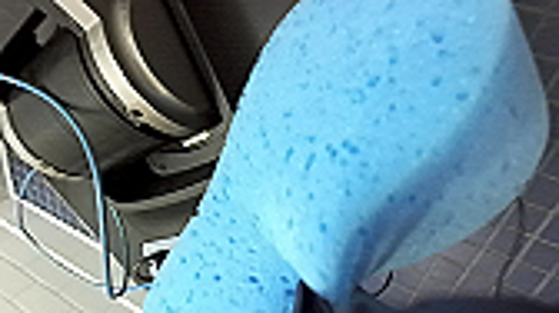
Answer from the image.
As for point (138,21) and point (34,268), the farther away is point (34,268).
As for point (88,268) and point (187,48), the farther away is point (88,268).
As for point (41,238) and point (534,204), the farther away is point (41,238).
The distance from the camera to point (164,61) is 198 mm.
